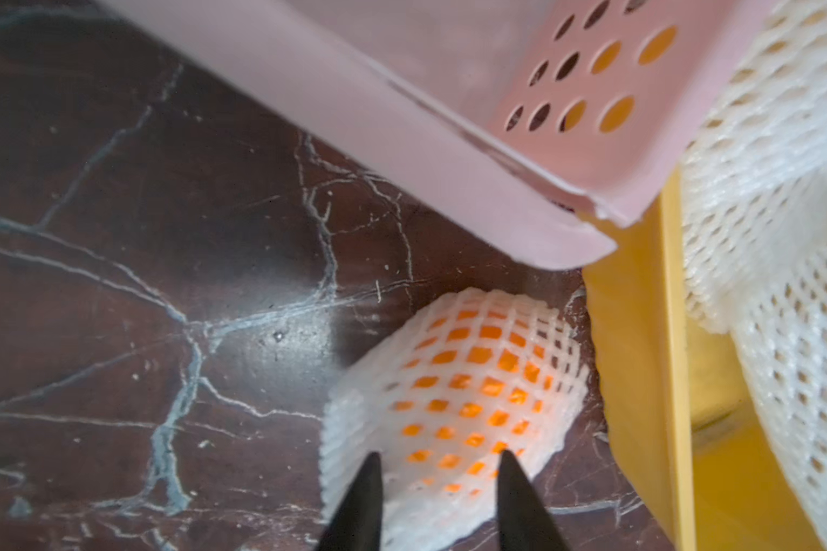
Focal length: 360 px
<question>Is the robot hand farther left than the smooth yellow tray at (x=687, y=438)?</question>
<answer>Yes.</answer>
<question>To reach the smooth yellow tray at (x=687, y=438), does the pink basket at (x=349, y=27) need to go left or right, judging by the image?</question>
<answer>Right.</answer>
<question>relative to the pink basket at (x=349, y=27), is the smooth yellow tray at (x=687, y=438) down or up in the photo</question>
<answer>Down.</answer>
